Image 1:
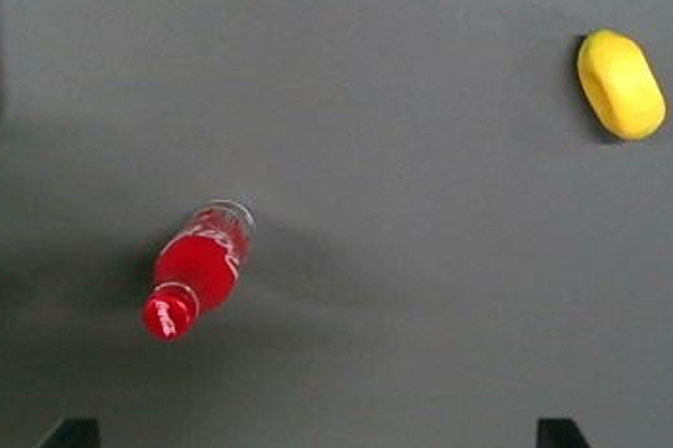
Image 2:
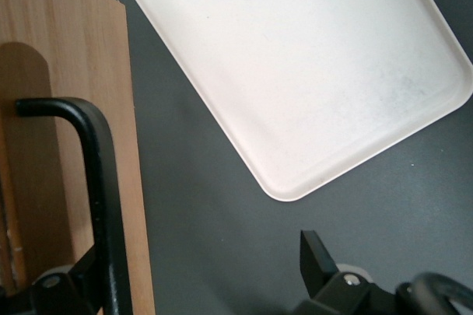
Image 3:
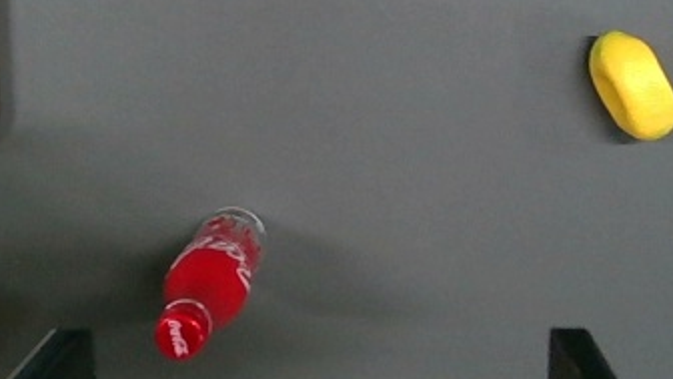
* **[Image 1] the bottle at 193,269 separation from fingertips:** 31.5 cm
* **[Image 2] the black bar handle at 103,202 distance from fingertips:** 6.4 cm
